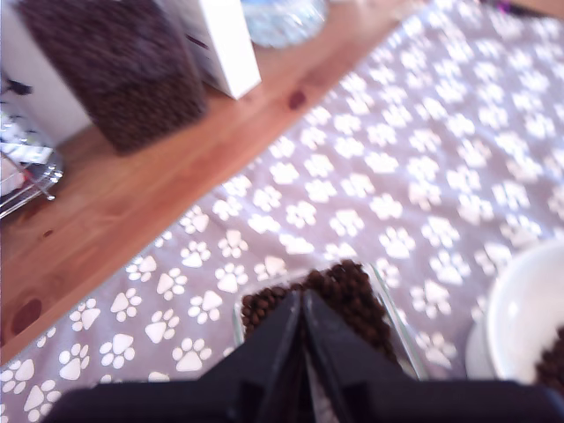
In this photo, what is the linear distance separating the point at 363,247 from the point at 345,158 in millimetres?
123

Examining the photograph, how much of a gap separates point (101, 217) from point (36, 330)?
140mm

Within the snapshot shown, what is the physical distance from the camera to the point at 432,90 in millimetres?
507

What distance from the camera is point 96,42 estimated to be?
43.0cm

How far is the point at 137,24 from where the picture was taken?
441 millimetres

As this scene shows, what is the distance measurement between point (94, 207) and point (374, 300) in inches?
14.28

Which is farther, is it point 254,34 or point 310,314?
point 254,34

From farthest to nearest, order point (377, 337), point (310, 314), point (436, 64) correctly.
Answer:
1. point (436, 64)
2. point (377, 337)
3. point (310, 314)

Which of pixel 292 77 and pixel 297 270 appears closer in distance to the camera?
pixel 297 270

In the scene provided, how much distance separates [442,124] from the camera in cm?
47.1

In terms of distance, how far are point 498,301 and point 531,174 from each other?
8.39 inches

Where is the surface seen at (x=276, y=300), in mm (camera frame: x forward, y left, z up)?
(314, 9, -67)

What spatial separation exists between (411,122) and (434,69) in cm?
10.4

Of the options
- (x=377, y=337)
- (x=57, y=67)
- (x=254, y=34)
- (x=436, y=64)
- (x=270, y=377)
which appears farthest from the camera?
(x=254, y=34)

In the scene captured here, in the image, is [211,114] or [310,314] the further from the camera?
[211,114]

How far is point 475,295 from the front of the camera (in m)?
0.349

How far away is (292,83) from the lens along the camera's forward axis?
1.863ft

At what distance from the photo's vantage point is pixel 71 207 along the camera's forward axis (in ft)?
1.622

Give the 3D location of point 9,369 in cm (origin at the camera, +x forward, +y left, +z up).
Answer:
(37.5, 26.3, -14.4)

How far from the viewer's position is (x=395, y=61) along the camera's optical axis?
0.551 metres

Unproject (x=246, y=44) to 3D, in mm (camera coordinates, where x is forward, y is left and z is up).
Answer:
(535, 56, 230)

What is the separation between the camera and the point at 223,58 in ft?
1.705

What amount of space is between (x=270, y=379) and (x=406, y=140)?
0.429 metres
